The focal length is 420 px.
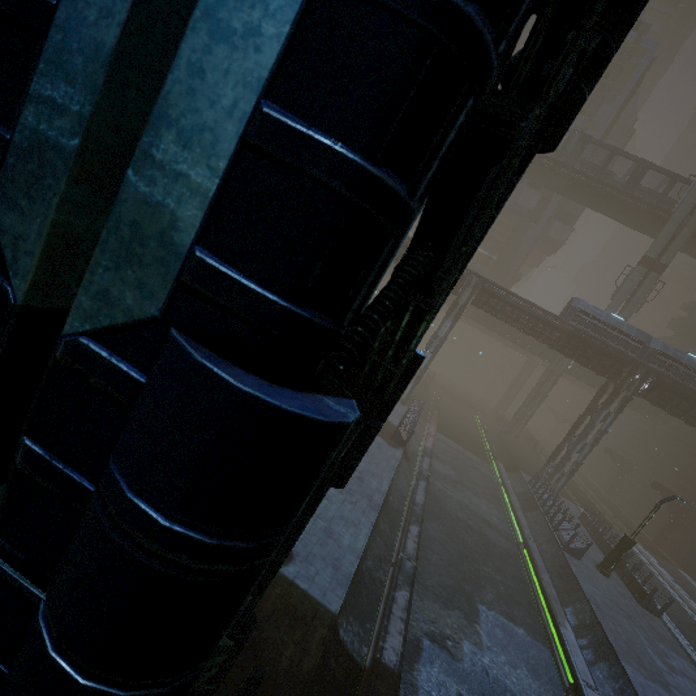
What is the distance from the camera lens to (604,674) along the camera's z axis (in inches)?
578

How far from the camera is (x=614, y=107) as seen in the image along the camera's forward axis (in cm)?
5372

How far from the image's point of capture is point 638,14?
9.53ft

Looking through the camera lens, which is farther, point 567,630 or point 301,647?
point 567,630

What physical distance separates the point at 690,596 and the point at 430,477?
19991mm

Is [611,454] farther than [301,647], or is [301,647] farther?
[611,454]

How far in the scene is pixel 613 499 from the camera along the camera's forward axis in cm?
4991

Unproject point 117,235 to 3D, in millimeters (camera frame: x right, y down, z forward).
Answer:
(-404, -195, 723)

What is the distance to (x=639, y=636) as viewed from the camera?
17.8 m

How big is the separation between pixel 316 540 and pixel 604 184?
1807 inches

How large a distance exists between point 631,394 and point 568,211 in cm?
3453

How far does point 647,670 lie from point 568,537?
29.2 ft

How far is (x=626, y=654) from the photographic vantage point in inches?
614

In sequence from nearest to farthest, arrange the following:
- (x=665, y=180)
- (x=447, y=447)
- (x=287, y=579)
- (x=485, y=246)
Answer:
(x=287, y=579)
(x=447, y=447)
(x=665, y=180)
(x=485, y=246)

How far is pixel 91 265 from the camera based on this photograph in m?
0.74

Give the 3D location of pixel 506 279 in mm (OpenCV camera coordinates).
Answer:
(20731, -8850, 56623)

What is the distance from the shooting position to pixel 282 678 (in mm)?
7401

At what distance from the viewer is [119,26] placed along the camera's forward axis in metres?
0.71

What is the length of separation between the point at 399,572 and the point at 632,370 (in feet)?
89.6

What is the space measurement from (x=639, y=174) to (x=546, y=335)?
22341mm

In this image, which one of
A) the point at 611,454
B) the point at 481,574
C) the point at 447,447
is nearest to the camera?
the point at 481,574

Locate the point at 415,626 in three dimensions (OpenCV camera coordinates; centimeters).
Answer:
(203, 853, 1240)
